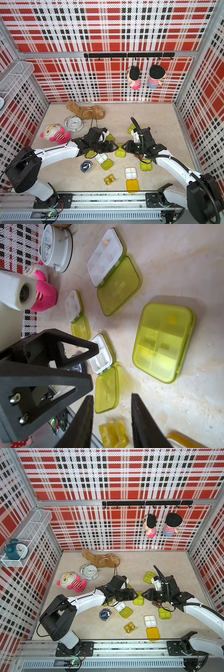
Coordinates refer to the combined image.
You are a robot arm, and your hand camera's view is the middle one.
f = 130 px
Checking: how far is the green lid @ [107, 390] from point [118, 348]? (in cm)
7.8
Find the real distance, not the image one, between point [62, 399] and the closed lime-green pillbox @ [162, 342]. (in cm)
13.5
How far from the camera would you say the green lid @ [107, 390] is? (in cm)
23.7
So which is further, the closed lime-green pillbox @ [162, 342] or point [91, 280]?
point [91, 280]
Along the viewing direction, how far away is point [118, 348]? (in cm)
25.4
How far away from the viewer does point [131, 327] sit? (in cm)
23.1
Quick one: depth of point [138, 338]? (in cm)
19.8
